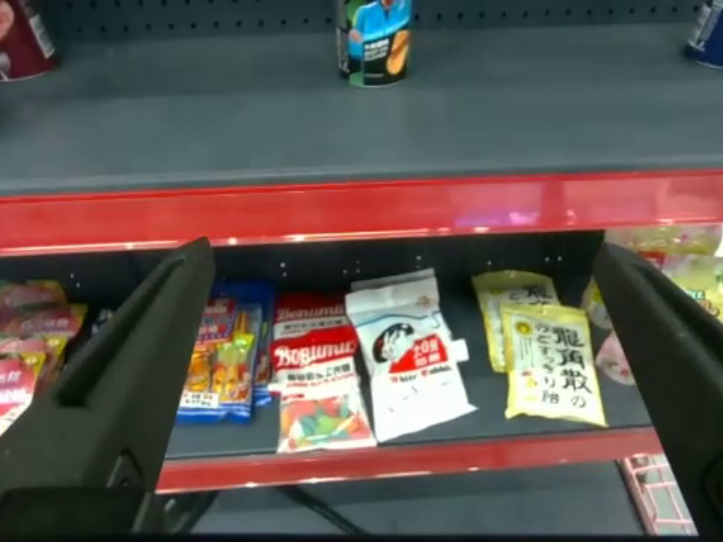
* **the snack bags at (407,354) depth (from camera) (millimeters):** 679
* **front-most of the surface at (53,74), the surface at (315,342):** surface at (53,74)
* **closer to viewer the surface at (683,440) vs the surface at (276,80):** surface at (683,440)
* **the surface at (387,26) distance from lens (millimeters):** 415
